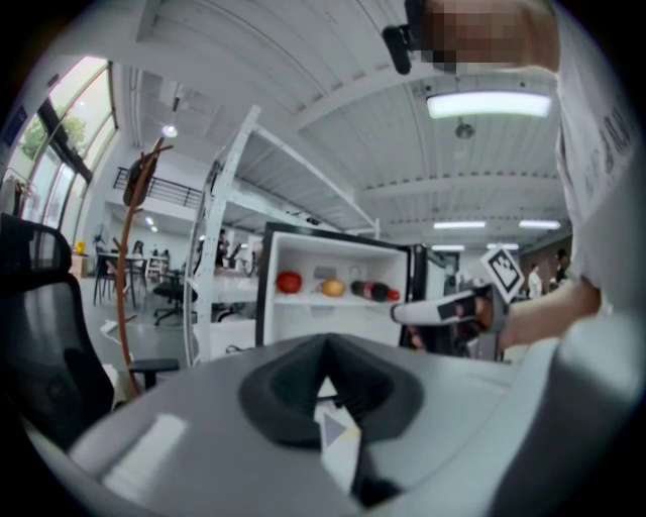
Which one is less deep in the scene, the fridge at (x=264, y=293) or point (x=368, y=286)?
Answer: the fridge at (x=264, y=293)
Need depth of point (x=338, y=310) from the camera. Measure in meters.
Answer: 0.572 m
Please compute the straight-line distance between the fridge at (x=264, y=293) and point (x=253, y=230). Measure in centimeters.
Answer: 107.3 cm
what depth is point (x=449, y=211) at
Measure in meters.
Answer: 2.734 m
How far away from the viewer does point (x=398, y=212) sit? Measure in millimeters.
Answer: 3645 mm
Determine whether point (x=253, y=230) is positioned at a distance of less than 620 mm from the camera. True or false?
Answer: false
